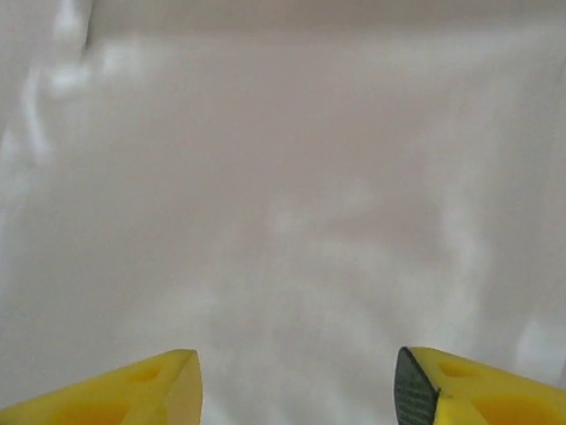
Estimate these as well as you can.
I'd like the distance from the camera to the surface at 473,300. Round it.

I'd estimate 26 cm.

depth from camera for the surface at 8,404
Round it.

The camera is 36 cm from the surface at 8,404.

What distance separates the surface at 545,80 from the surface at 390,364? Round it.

19 cm

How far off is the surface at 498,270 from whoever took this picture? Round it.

I'd estimate 26 cm.

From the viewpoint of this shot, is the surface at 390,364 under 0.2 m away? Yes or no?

No.

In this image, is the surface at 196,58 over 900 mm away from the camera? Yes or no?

No.

